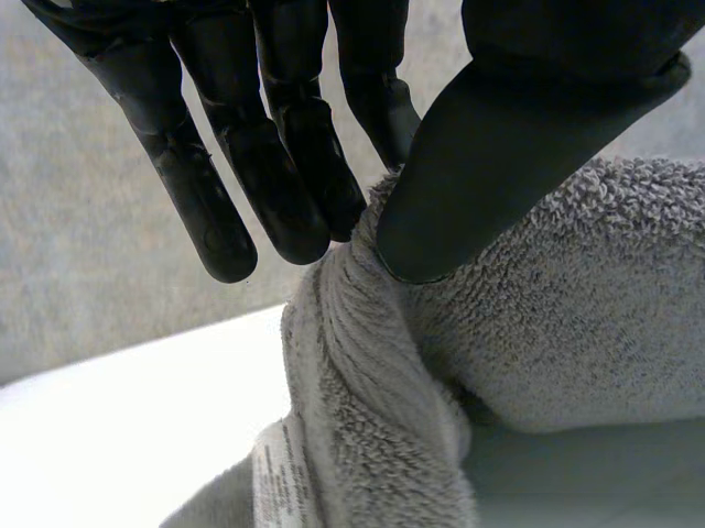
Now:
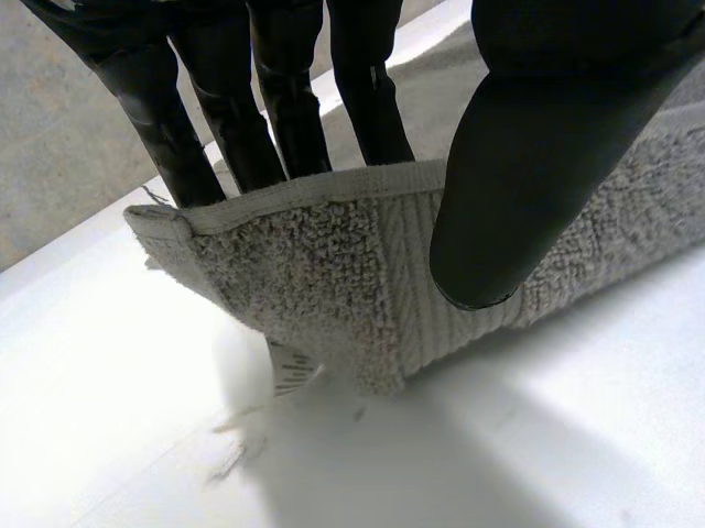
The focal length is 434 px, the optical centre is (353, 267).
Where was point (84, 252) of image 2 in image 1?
[113, 391]
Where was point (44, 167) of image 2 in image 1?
[116, 294]
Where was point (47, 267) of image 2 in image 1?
[75, 393]
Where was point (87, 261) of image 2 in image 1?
[112, 404]
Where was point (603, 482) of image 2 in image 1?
out of view
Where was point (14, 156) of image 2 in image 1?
[96, 279]
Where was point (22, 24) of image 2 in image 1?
[154, 185]
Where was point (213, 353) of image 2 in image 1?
out of view
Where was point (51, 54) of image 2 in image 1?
[165, 209]
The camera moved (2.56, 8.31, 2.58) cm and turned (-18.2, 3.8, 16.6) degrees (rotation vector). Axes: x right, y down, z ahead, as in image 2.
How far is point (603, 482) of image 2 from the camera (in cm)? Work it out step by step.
In image 1: out of view, so can't triangulate
Depth by eye ≈ 14.8 cm
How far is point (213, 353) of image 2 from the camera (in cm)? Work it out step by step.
In image 1: out of view, so can't triangulate
Depth by eye ≈ 27.1 cm
